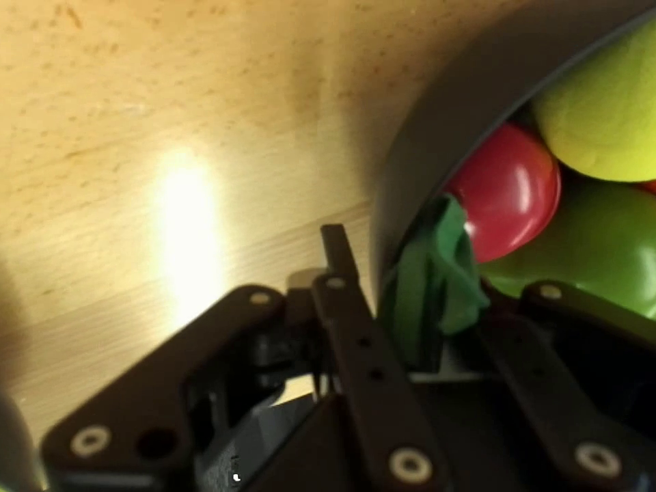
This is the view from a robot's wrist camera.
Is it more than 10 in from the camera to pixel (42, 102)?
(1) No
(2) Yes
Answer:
(1)
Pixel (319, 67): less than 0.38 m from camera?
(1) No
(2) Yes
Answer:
(2)
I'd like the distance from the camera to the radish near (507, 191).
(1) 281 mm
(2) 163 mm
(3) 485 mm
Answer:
(2)
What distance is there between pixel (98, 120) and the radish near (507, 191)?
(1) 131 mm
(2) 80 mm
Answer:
(1)
